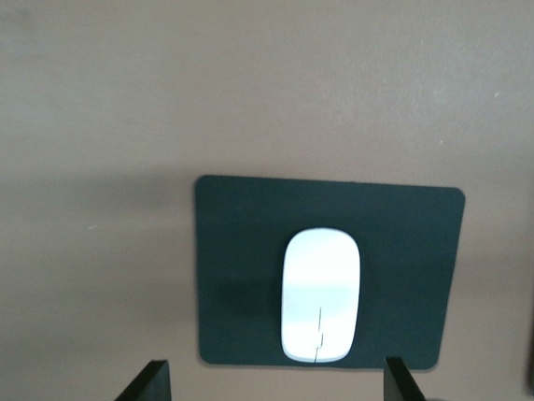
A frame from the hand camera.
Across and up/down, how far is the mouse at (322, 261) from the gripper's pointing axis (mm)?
You'd move 26 millimeters to the right and 26 millimeters up.
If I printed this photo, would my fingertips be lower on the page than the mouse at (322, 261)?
Yes.
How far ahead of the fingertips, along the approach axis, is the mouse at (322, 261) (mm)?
Looks like 122 millimeters.
